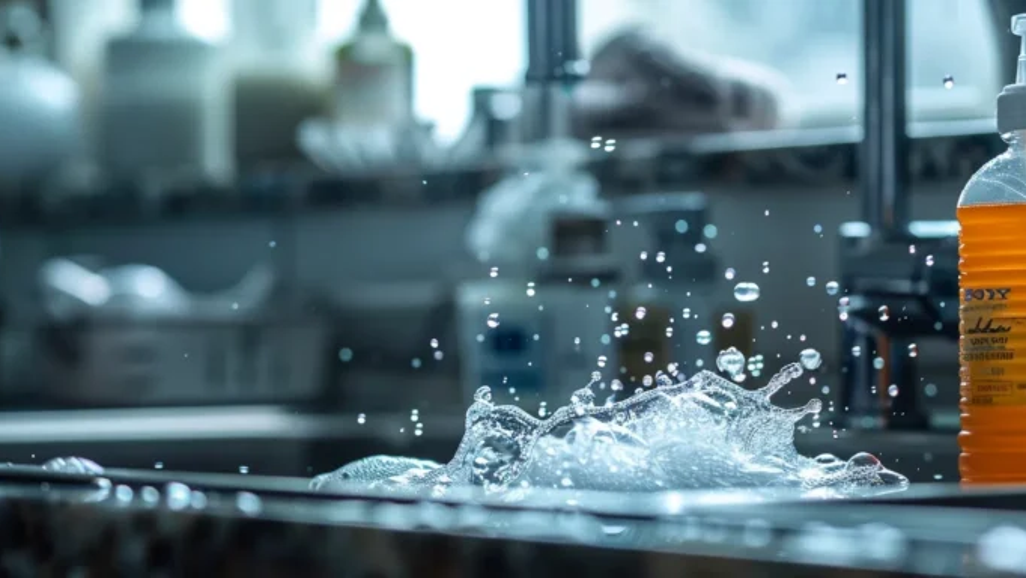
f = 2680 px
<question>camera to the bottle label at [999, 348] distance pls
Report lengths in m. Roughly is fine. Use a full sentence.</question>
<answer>From the lens, the bottle label at [999, 348] is about 1.13m away.</answer>
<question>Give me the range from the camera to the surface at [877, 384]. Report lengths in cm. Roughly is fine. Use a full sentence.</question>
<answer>The surface at [877, 384] has a depth from the camera of 151cm.</answer>
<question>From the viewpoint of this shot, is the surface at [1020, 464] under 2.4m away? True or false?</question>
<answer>true</answer>
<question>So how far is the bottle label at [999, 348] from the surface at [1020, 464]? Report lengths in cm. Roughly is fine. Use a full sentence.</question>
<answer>From the bottle label at [999, 348] to the surface at [1020, 464] it is 5cm.</answer>
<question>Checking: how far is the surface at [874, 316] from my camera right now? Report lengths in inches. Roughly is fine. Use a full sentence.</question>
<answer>Measured from the camera, the surface at [874, 316] is 59in away.</answer>
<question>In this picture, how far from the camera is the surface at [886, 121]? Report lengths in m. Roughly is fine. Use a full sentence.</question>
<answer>The distance between the lens and the surface at [886, 121] is 1.51m.</answer>
